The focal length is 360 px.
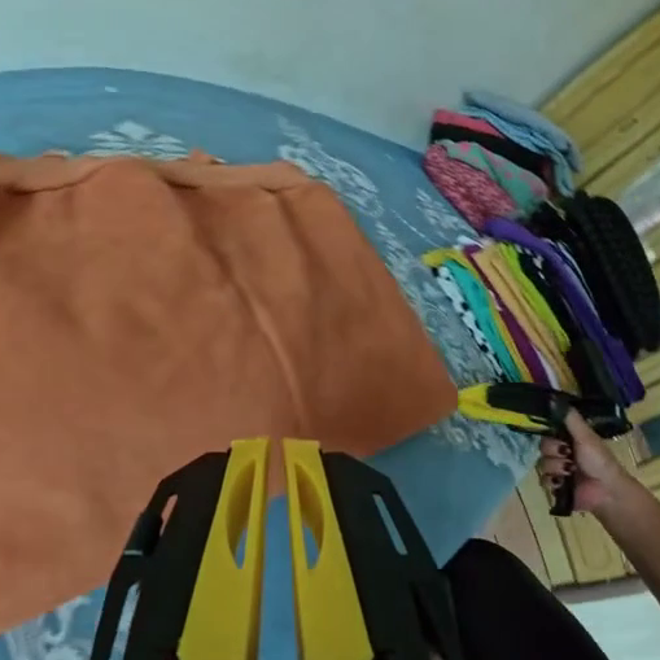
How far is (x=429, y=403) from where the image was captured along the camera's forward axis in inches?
15.48

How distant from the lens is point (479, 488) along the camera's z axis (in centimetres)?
42.8

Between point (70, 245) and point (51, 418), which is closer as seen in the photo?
point (51, 418)

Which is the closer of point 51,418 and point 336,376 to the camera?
point 51,418

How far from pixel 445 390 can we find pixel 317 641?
1.294 ft

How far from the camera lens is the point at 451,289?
68.3 cm

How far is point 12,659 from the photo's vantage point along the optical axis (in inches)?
3.72

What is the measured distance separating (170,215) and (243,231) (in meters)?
0.087

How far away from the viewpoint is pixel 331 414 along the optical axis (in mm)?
291

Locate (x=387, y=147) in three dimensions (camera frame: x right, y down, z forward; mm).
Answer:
(193, -604, 1169)

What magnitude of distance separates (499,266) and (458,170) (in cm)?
66.5

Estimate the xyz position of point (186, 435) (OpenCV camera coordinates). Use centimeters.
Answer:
(-8.8, 6.1, 20.4)

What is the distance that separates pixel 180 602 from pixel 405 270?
635 millimetres

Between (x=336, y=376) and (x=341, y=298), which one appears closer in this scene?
(x=336, y=376)

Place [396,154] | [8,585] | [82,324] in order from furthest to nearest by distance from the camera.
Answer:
1. [396,154]
2. [82,324]
3. [8,585]

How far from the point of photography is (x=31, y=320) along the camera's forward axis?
0.694 feet

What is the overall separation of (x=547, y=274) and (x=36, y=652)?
79.8cm

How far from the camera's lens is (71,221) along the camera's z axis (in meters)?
0.303

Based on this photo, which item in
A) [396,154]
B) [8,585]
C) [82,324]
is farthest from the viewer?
[396,154]

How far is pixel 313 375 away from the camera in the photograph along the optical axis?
0.966ft

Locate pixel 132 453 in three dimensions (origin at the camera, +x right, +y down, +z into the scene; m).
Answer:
(-0.117, 0.067, 0.186)

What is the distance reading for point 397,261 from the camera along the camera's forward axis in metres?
0.652

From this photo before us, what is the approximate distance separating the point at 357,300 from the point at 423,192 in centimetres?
78.7
